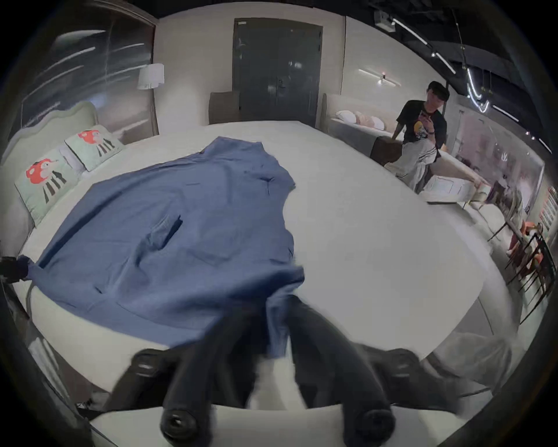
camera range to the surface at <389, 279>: 16.3 centimeters
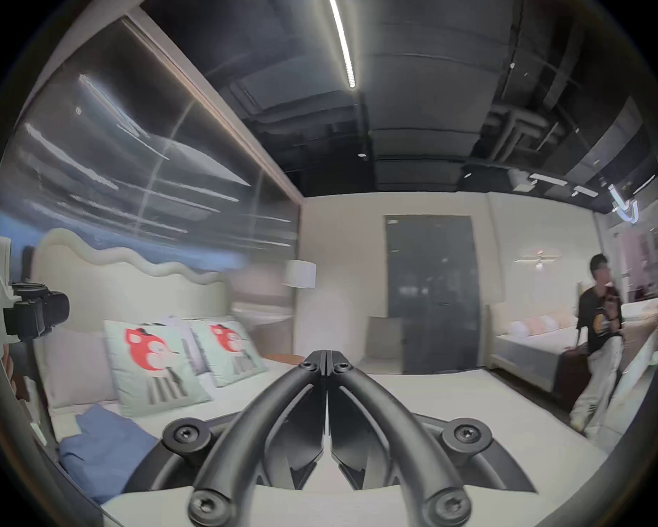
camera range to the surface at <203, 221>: 139.1 centimeters
